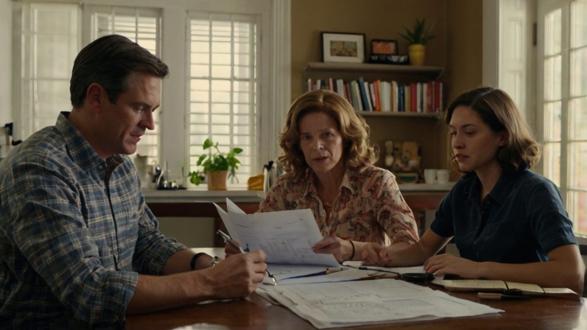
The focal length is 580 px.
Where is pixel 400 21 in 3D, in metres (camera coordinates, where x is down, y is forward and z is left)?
(-1.15, 4.62, -0.86)

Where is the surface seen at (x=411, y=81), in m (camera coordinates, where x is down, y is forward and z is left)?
(-0.67, 4.61, -0.94)

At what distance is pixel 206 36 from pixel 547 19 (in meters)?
2.40

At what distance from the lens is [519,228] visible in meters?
1.54

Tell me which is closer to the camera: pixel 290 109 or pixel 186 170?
pixel 290 109

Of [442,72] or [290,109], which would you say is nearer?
[290,109]

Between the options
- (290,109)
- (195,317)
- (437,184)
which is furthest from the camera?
(437,184)

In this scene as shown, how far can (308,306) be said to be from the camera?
1.07 meters

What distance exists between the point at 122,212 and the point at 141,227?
0.65ft

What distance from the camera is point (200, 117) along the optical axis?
4398mm

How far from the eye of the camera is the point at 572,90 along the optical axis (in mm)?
3387

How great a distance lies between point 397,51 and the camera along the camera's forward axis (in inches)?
179

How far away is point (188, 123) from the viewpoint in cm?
438

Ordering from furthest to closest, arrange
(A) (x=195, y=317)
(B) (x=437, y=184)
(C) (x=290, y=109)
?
(B) (x=437, y=184) → (C) (x=290, y=109) → (A) (x=195, y=317)

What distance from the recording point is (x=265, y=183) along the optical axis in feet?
12.9

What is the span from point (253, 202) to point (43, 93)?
174cm

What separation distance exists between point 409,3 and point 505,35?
1.05 meters

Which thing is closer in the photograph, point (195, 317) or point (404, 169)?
point (195, 317)

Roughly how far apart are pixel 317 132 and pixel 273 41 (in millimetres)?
2499

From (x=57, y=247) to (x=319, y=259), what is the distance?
0.66 m

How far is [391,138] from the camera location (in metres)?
4.61

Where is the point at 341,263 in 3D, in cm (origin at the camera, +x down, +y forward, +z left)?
(27, 161, -13)

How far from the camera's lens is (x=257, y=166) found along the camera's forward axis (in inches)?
176
